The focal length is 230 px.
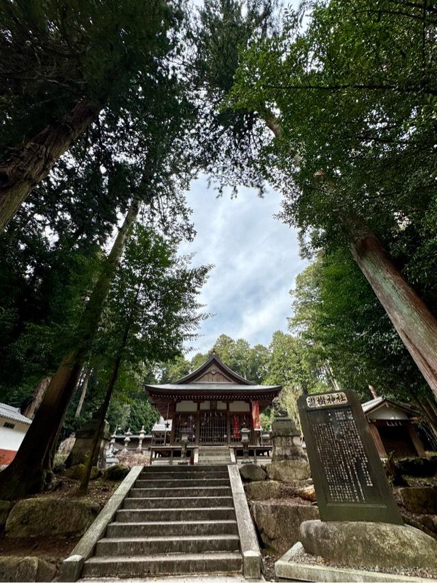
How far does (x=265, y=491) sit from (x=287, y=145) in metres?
8.31

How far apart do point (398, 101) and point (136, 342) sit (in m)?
6.60

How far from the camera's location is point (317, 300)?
60.1 feet

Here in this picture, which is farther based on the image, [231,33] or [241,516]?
[231,33]

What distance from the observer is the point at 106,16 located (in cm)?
490

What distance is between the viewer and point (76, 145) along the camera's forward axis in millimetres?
7535

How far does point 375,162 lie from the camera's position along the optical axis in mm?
4016

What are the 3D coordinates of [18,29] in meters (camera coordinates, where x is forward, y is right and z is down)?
(4.55, -3.93, -5.15)

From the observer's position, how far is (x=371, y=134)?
401 centimetres

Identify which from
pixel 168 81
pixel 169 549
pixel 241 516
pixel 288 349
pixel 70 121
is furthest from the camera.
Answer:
pixel 288 349

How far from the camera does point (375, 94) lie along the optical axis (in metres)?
3.46

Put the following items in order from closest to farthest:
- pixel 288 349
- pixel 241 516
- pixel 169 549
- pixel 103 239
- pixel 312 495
pixel 169 549
pixel 241 516
pixel 312 495
pixel 103 239
pixel 288 349

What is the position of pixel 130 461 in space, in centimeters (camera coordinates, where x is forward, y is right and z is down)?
(1500, -571, 1101)

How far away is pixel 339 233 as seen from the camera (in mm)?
5094

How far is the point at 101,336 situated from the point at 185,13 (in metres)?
10.6

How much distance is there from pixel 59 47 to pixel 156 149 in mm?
3108

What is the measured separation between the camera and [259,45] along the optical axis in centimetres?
443

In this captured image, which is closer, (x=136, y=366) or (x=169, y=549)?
(x=169, y=549)

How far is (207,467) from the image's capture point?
6.55 metres

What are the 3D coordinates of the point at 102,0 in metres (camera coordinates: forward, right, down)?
(4.81, -2.41, -6.03)

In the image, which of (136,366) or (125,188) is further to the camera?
(125,188)

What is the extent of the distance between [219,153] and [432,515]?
13.6 meters

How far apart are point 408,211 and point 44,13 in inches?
312
